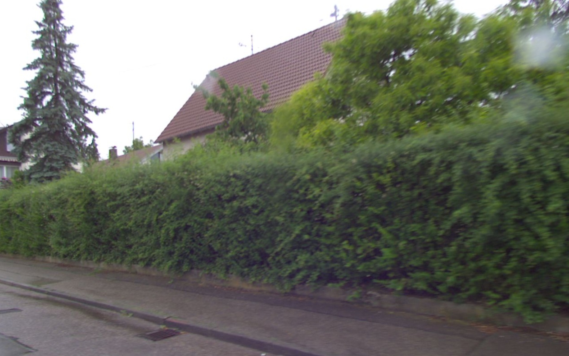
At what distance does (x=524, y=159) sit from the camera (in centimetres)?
517

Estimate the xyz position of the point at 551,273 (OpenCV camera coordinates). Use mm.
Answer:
(2981, 1051, 5283)

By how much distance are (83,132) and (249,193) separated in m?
14.2

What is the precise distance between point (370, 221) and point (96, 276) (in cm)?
708

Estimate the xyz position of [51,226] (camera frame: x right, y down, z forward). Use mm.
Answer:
(-6981, 1408, 12799)

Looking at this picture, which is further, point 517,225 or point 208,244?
point 208,244

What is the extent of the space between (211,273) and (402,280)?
3.83 meters

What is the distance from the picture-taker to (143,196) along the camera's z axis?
951 cm

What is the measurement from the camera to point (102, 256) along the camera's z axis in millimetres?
11255

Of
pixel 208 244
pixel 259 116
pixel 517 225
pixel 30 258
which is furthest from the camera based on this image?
pixel 30 258

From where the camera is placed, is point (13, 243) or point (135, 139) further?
point (135, 139)

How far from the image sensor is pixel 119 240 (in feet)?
35.1

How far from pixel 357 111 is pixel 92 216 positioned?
7086mm

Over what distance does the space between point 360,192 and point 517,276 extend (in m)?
2.16

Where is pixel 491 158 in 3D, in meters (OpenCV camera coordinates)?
(2.36, -0.20, 5.43)

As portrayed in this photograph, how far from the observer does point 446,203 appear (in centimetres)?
578

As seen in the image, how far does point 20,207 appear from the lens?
14.2 meters

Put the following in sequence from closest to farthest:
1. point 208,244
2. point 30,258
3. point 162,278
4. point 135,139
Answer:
point 208,244 < point 162,278 < point 30,258 < point 135,139

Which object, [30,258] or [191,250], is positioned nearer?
[191,250]

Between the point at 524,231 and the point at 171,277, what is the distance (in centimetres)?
634

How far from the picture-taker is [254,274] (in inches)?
311

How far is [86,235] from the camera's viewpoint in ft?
37.4

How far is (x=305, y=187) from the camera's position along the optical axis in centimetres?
697
